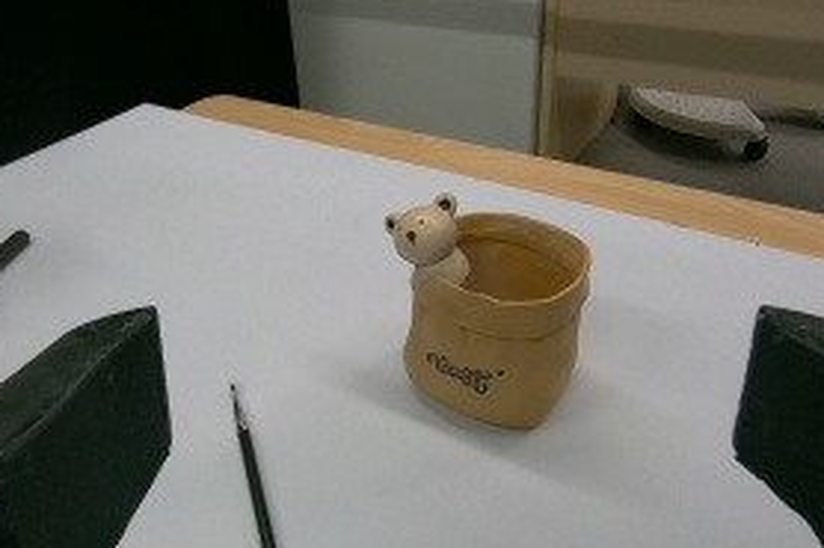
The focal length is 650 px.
The real-world width of the small tan pouch-shaped pot is close to 70 mm.
In camera coordinates, the small tan pouch-shaped pot has a depth of 269 mm.
